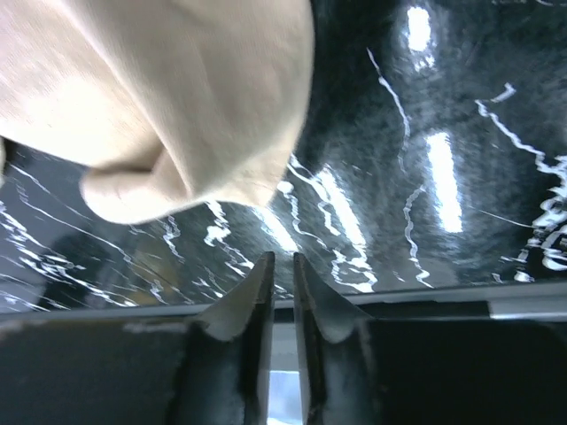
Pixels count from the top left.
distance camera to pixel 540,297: 19.4cm
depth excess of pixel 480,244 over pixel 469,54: 6.7cm
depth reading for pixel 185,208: 17.7cm
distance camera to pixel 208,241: 20.0cm
